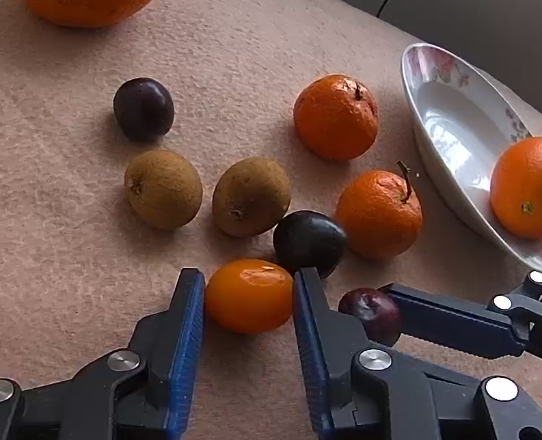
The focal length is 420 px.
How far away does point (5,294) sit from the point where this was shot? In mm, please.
100 mm
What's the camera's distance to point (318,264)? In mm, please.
143 mm
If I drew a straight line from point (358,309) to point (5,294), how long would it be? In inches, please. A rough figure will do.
4 in
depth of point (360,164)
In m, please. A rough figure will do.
0.21 m
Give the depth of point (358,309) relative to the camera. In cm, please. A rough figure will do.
13 cm
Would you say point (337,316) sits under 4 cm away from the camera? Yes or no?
No
